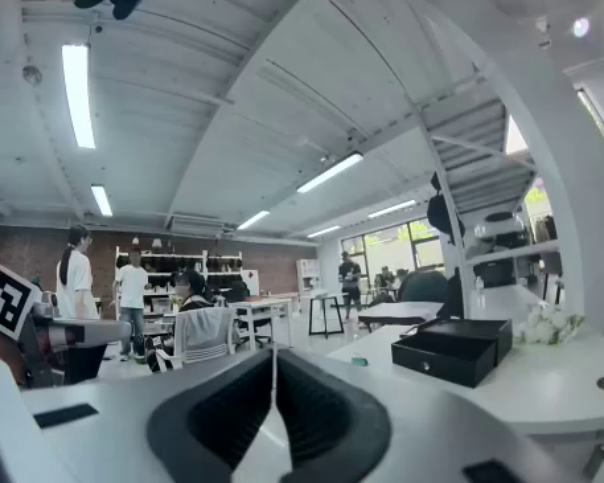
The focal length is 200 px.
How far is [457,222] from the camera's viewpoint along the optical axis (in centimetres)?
83.1

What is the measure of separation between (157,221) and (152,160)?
238.9 cm

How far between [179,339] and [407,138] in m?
3.765

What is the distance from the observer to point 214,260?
464.8cm

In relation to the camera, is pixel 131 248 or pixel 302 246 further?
pixel 302 246

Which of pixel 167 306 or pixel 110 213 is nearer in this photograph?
pixel 110 213

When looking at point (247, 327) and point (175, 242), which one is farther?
point (175, 242)

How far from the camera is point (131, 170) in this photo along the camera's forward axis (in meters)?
2.433

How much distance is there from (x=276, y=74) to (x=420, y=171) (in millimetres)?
3447

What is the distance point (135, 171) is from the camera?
98.05 inches

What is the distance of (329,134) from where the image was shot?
2631 millimetres

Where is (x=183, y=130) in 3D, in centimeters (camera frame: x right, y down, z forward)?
(-145.3, -142.3, 206.3)

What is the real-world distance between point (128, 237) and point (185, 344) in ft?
14.481

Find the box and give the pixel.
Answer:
(461, 350)

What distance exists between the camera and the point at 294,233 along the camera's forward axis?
17.935 ft

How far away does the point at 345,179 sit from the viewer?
12.881 feet

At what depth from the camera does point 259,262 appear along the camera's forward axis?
559.2 centimetres

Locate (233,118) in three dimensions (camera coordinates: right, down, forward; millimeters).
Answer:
(-792, -1494, 2101)
